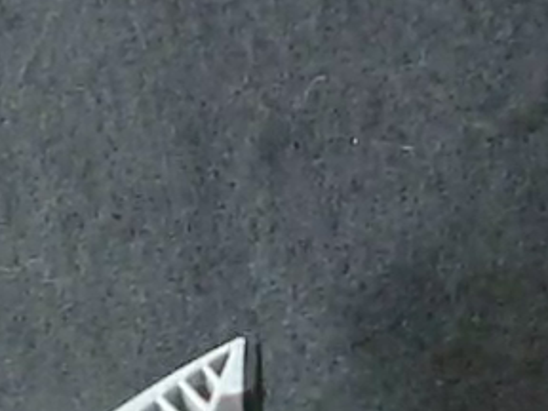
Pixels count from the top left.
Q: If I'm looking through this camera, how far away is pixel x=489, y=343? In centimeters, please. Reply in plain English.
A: Estimated at 13.8 cm.
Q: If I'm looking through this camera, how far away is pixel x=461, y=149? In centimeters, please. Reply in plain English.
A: Estimated at 14.4 cm.
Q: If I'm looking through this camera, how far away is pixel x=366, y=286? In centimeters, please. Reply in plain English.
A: Estimated at 14.7 cm.
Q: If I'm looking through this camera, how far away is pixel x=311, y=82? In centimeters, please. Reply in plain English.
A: Estimated at 15.5 cm.
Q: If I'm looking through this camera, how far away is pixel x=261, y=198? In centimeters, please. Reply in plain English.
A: Estimated at 15.6 cm.
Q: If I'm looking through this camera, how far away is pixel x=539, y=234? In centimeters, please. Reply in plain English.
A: Estimated at 13.7 cm.
